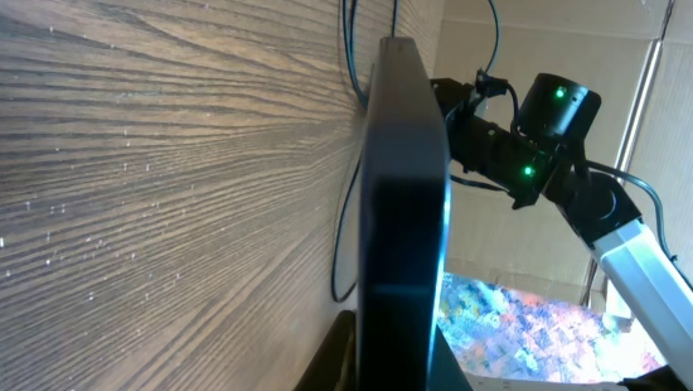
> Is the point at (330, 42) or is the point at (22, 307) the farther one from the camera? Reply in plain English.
Of the pair the point at (330, 42) and the point at (22, 307), the one farther out is the point at (330, 42).
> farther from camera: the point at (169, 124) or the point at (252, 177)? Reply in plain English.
Given the point at (169, 124) and the point at (252, 177), the farther one from the lens is the point at (252, 177).
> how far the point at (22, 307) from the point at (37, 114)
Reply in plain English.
The 3D distance between the point at (22, 307) and the point at (37, 114) comes to 7.1 cm.
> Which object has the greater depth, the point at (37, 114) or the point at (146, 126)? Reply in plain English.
Of the two, the point at (37, 114) and the point at (146, 126), the farther is the point at (146, 126).
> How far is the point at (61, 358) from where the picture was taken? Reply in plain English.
The point at (61, 358) is at a depth of 17.7 cm.
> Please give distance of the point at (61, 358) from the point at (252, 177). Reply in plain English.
The distance separating the point at (61, 358) and the point at (252, 177) is roughly 14.8 cm.
